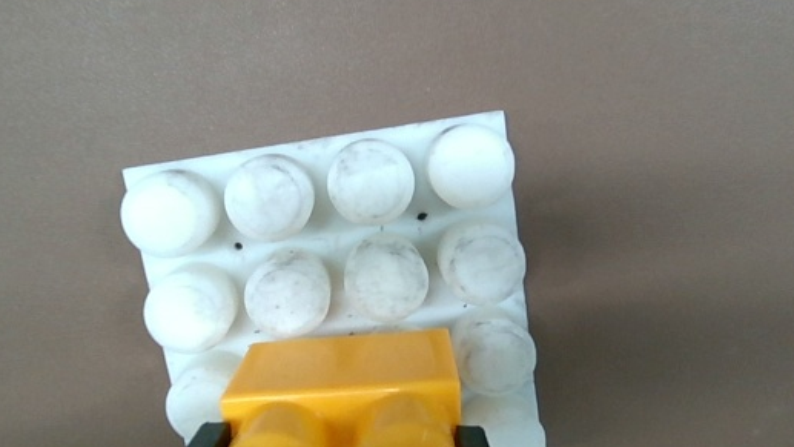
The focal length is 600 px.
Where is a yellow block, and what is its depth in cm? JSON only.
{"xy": [352, 413], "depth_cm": 15.4}
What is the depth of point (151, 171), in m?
0.199
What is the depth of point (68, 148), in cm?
19.9
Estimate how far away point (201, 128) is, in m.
0.200
